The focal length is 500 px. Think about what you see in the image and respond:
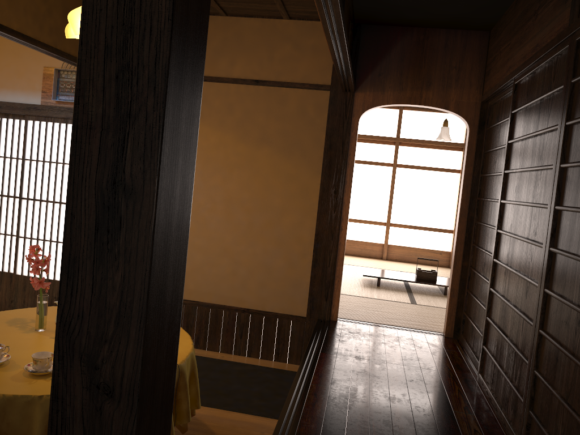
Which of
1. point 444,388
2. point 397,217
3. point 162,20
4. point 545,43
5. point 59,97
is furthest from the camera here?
point 397,217

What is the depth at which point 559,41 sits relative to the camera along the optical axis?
2.45 meters

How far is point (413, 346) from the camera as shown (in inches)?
154

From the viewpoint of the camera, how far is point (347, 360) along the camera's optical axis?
347cm

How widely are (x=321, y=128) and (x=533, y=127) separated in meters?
1.94

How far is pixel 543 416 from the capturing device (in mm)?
2208

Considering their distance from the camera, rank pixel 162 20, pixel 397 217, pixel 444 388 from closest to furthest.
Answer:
pixel 162 20
pixel 444 388
pixel 397 217

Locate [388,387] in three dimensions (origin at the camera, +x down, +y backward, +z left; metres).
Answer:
(1.13, -3.08, -0.61)

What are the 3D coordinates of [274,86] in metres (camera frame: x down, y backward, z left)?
(-1.03, -4.43, 0.14)

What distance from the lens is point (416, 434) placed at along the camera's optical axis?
99.2 inches

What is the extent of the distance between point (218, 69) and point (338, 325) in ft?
8.18

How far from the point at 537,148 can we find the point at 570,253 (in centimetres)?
80

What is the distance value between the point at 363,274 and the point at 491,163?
8.89 feet

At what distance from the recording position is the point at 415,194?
12.5 metres

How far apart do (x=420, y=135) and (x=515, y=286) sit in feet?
33.4

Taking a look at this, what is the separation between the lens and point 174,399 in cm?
244

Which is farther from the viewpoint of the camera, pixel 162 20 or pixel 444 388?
pixel 444 388

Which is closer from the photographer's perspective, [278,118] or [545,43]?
[545,43]

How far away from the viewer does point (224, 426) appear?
3.27 metres

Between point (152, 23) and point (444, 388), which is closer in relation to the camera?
point (152, 23)

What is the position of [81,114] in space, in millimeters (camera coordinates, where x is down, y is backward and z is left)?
(-96, -543, 225)

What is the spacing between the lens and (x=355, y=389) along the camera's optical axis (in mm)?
2994

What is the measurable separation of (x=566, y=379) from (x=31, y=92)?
4884 millimetres
